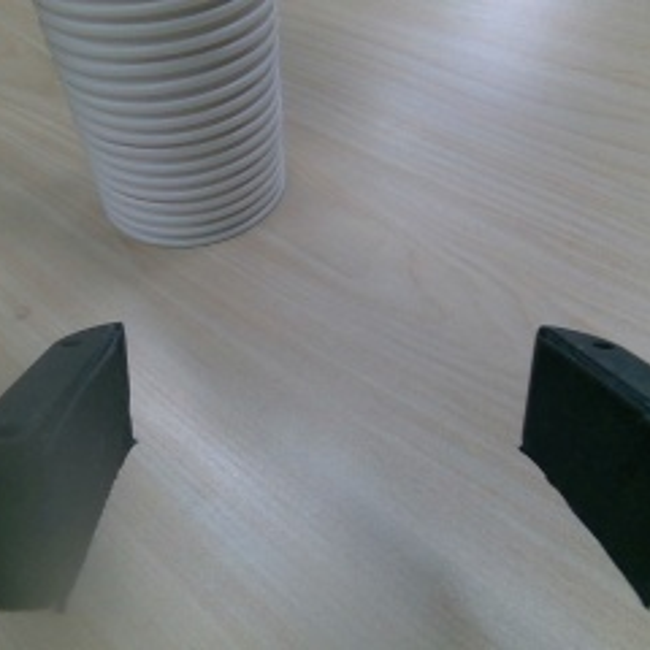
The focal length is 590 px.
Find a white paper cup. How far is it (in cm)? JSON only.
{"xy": [166, 60], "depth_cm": 16.0}
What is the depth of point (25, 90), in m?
0.29
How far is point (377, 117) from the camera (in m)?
0.26
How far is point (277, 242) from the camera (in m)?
0.21
